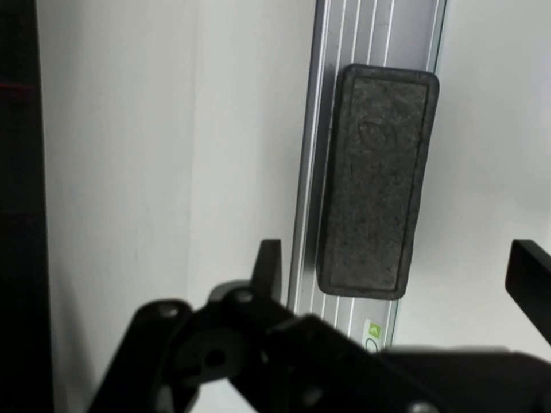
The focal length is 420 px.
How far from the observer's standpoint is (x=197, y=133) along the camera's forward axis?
17.87 inches

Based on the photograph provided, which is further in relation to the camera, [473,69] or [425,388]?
[473,69]

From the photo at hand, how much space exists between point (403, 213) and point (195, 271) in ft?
1.018

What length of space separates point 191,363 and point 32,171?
1120 mm

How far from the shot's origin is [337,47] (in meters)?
0.241

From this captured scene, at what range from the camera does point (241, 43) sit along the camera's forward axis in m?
0.377

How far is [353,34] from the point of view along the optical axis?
0.244m

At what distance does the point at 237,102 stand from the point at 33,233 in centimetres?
92.8

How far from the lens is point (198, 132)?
0.452 metres

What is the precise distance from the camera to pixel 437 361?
90 mm

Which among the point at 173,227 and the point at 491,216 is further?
the point at 173,227

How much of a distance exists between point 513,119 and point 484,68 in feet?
0.118

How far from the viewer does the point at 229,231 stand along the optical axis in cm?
42.2

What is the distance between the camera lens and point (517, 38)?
0.228 metres

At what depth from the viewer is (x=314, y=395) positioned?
0.267 feet

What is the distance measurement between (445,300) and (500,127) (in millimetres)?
121

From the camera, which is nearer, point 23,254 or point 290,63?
point 290,63

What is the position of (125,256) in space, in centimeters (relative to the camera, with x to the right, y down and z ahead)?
(-22.4, 7.6, 65.8)

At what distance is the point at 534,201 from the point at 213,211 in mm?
300

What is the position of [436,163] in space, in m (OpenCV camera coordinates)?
(0.108, -0.029, 0.274)

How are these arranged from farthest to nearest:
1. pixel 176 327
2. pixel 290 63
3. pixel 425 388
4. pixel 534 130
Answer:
pixel 290 63
pixel 534 130
pixel 176 327
pixel 425 388

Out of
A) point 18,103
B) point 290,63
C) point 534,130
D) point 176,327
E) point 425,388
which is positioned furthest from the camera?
point 18,103

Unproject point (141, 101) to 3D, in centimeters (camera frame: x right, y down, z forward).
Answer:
(-17.1, -13.5, 56.3)
